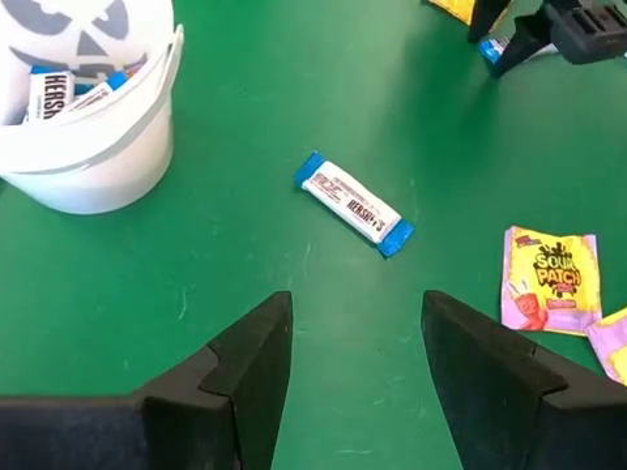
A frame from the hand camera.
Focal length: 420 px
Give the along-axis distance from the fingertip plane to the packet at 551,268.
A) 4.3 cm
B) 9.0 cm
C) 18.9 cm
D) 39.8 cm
C

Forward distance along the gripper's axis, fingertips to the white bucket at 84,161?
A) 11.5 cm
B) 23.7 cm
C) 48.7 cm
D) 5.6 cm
A

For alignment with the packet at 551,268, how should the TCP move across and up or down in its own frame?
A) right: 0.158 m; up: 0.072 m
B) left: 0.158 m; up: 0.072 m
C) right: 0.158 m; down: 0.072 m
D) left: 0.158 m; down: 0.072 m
C

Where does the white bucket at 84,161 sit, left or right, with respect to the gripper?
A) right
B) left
B

